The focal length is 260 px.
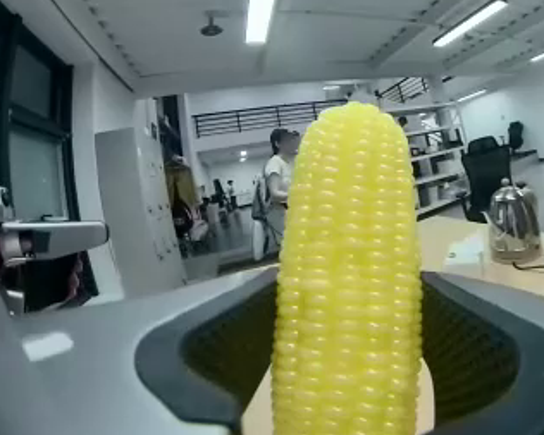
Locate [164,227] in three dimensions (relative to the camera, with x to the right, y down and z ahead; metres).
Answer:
(-1.139, 0.136, 2.888)

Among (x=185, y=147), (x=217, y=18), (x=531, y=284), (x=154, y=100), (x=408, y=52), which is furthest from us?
(x=185, y=147)

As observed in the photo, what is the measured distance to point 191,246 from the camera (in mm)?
4038

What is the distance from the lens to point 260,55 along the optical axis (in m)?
3.055

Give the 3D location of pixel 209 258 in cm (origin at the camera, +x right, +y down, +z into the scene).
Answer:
(-85.2, 56.6, 375.7)

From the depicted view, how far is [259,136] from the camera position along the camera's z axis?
5071mm

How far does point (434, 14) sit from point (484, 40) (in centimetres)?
180.1

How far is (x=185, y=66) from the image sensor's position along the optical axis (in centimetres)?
317.5

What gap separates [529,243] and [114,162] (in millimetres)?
2869

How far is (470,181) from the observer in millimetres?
2065

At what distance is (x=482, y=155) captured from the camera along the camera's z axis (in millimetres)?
1896

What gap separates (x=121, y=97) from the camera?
2.998 metres

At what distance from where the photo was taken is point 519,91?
2.977 meters

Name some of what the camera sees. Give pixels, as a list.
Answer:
- yellow corn cob (348, 308)

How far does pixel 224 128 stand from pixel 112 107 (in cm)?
253.0

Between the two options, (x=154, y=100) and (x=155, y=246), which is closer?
(x=155, y=246)

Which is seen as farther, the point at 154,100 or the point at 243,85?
the point at 154,100

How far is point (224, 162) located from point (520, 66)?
251.48 inches
